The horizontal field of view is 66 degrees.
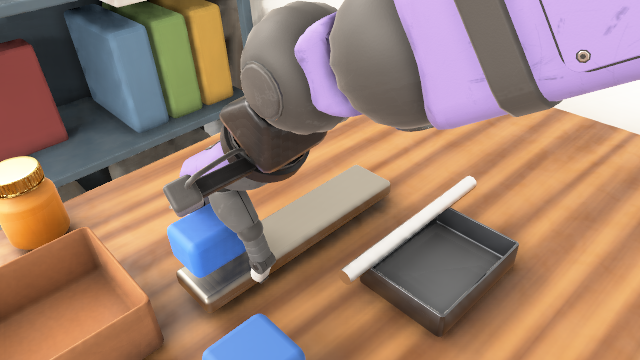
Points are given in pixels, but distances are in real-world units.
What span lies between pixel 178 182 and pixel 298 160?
0.326 ft

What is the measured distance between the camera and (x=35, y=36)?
137.7cm

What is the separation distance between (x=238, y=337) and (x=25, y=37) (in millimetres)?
1345

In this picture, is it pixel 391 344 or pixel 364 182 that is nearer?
pixel 391 344

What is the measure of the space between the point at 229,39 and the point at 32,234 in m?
1.154

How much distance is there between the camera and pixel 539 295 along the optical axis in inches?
18.47

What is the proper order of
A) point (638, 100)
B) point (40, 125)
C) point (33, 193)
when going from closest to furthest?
1. point (33, 193)
2. point (638, 100)
3. point (40, 125)

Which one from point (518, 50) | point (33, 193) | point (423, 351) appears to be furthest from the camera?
point (33, 193)

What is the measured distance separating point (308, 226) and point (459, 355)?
0.194 metres

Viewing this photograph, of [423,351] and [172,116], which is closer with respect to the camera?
[423,351]

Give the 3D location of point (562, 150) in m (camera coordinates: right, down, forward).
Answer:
(0.332, -0.040, 0.670)

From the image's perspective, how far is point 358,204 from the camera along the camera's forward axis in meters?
0.552

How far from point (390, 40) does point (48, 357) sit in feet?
1.374

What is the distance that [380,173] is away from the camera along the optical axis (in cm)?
64.7

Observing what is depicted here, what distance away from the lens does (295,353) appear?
361 millimetres

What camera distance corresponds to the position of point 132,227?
58.1 centimetres

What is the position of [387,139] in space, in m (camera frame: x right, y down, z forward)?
(0.099, -0.059, 0.716)

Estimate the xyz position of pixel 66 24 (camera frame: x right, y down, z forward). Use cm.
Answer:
(-73.4, -45.0, 141.9)

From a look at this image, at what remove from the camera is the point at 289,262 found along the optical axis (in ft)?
1.710

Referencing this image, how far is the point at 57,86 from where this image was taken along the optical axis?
1.469 metres

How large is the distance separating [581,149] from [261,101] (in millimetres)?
559

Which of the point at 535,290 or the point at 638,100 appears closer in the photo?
the point at 535,290

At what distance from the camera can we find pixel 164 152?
166.0 cm
